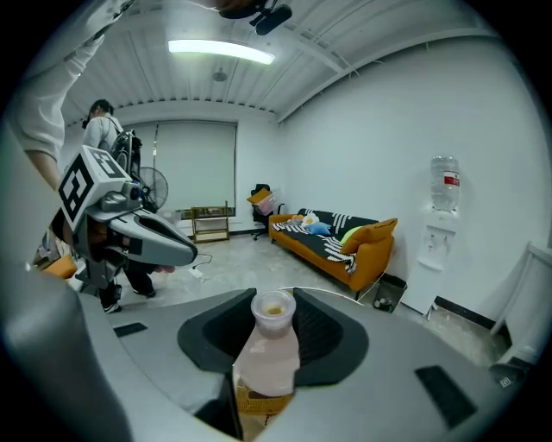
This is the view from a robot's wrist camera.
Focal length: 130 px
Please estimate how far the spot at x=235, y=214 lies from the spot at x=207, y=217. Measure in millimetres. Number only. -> 641
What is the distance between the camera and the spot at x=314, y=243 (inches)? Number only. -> 54.5
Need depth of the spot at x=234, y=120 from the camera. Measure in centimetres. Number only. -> 244.7
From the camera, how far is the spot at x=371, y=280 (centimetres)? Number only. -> 97.2
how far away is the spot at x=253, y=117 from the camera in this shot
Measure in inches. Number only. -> 101.1
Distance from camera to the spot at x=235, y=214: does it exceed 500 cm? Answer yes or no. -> No.
